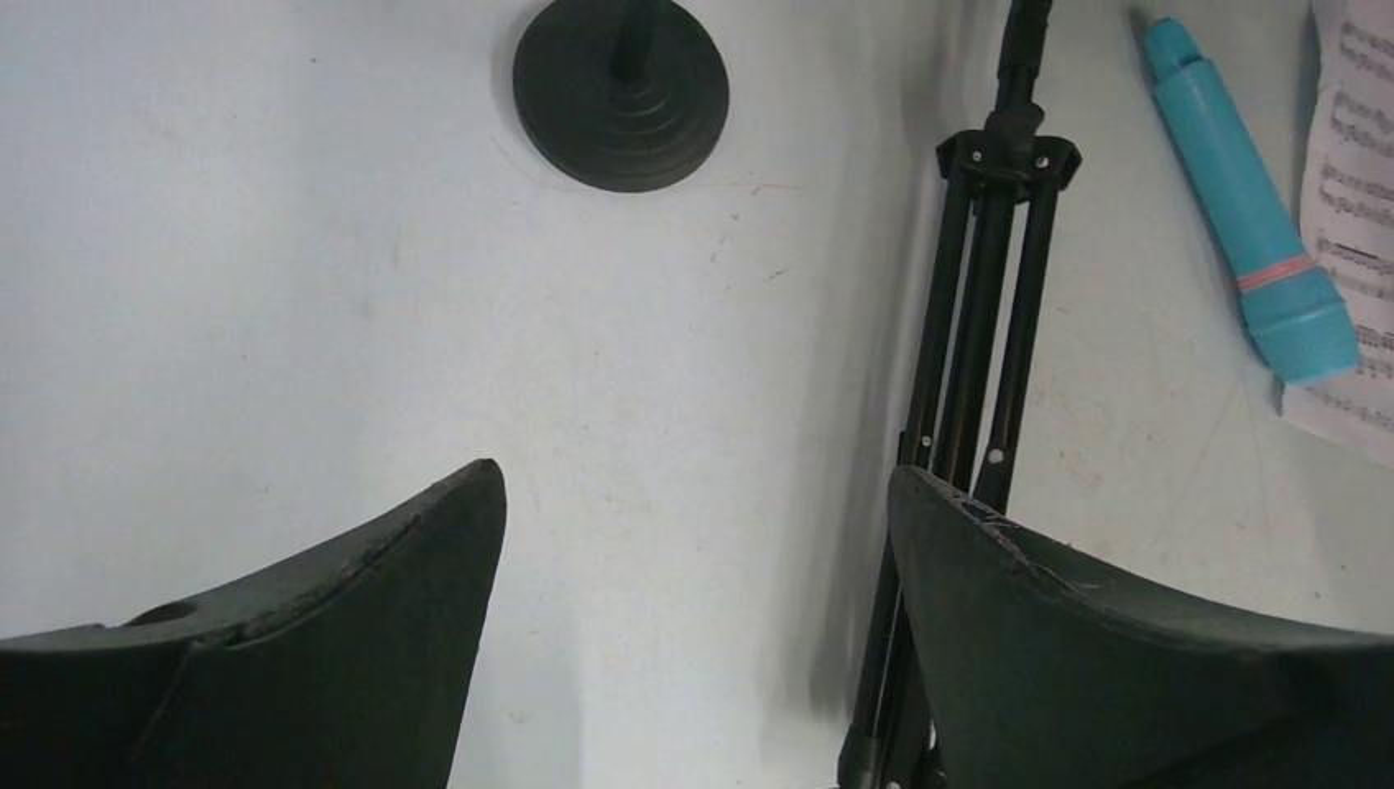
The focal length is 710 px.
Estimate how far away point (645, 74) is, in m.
0.36
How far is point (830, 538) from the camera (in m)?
0.36
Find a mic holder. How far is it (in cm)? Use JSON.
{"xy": [1008, 168], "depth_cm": 35.0}
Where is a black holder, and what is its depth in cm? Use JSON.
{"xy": [622, 89], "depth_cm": 35.5}
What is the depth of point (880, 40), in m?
0.41
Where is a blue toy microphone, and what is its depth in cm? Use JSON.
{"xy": [1289, 299], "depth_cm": 39.9}
